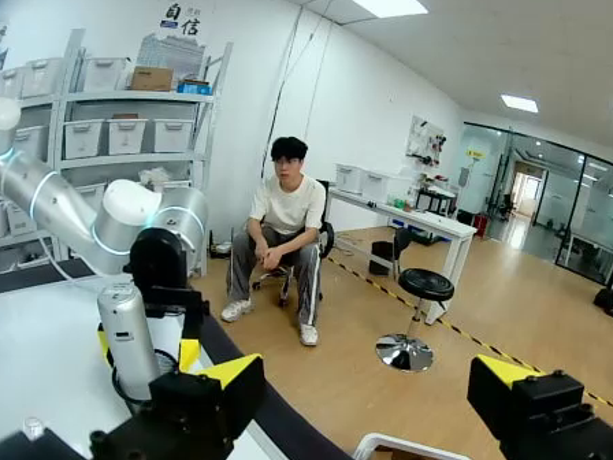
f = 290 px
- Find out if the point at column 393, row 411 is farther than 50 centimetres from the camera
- yes
